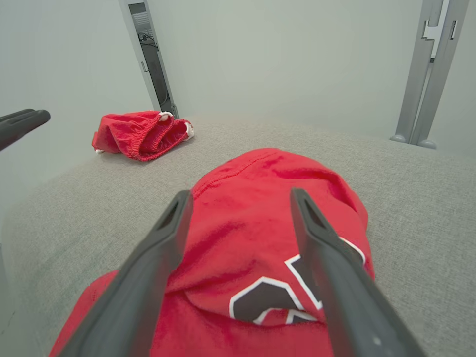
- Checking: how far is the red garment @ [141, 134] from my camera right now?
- The red garment @ [141, 134] lies at roughly 39.9 cm from the camera.
